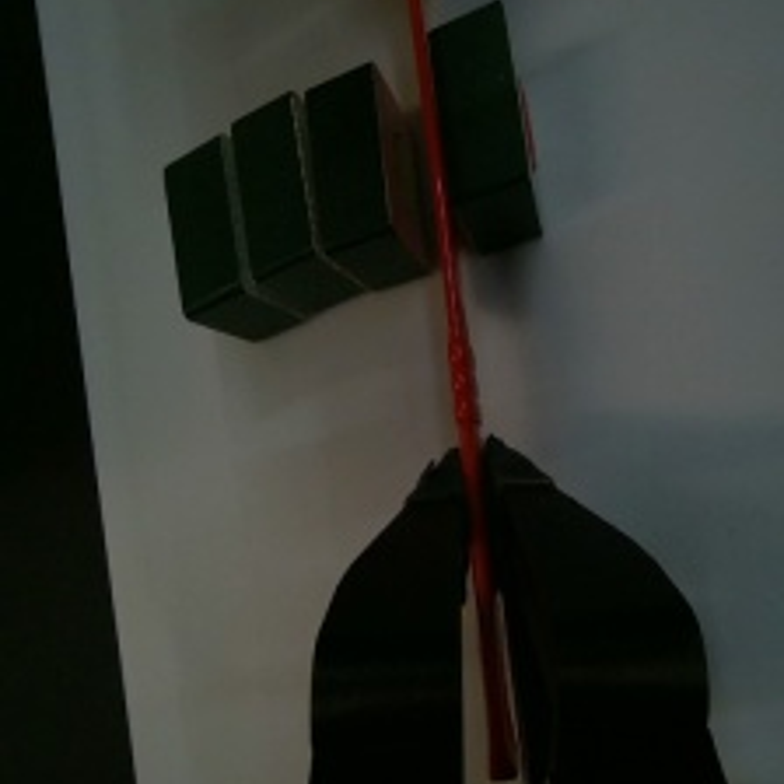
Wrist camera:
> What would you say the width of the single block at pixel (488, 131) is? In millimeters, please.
21 mm.
